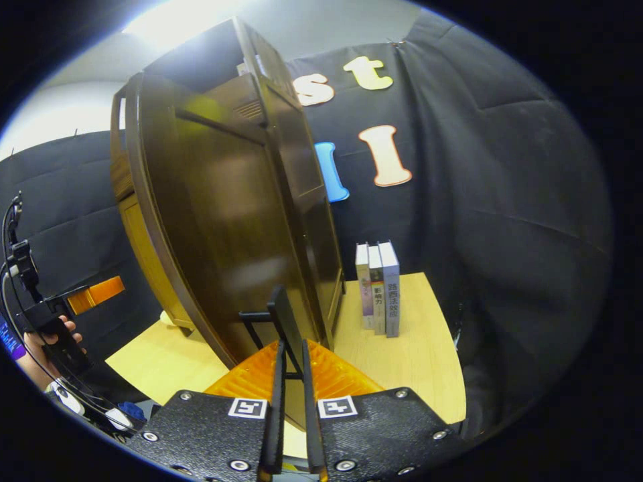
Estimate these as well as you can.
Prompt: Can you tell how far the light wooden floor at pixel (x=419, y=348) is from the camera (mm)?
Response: Approximately 181 millimetres.

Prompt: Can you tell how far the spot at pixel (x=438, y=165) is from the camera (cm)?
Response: 41.5 centimetres or so.

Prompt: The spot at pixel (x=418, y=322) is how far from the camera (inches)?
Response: It's 8.8 inches away.

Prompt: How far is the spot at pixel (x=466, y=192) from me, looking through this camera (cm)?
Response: Depth: 43.9 centimetres.

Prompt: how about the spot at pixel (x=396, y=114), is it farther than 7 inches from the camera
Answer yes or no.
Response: yes

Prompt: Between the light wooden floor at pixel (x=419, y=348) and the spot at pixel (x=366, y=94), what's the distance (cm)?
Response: Around 52.6 centimetres, point to point.

